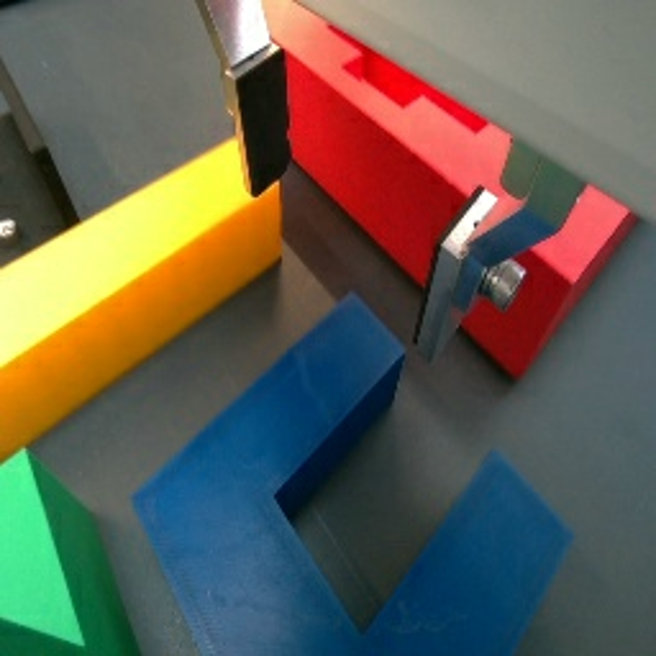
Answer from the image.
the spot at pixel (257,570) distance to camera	11.7 cm
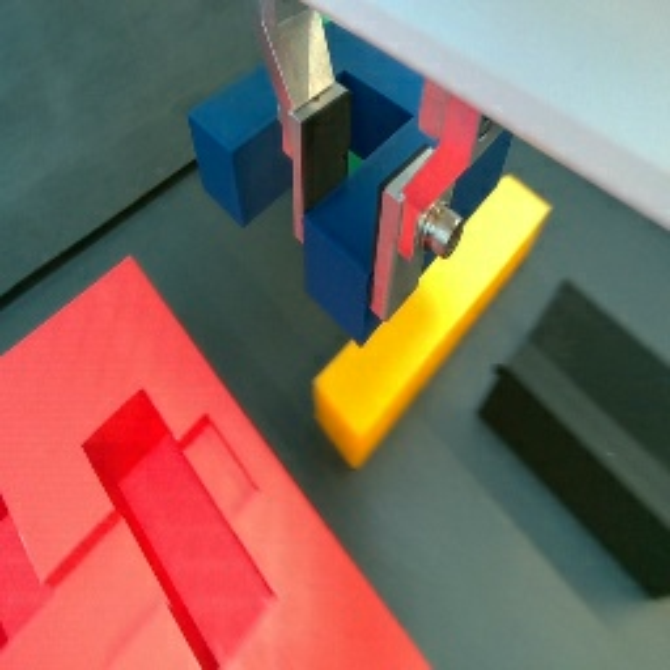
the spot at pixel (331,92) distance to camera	14.1 cm
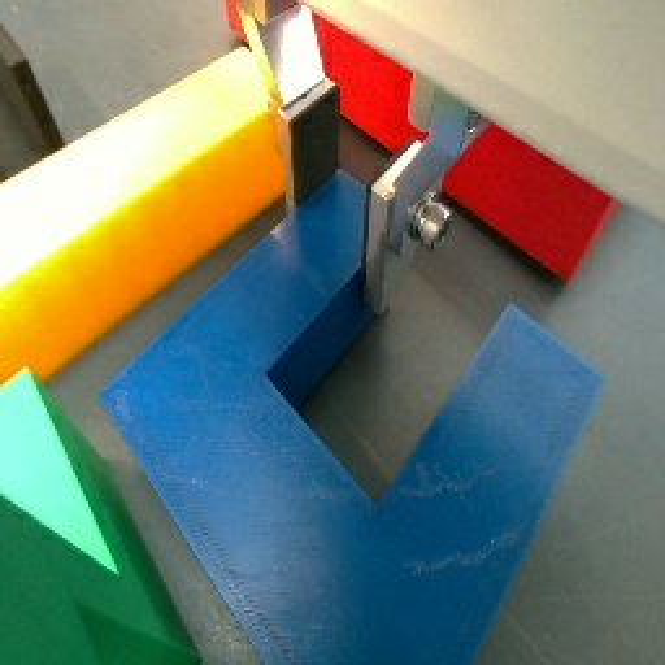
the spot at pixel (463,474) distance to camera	11.0 cm
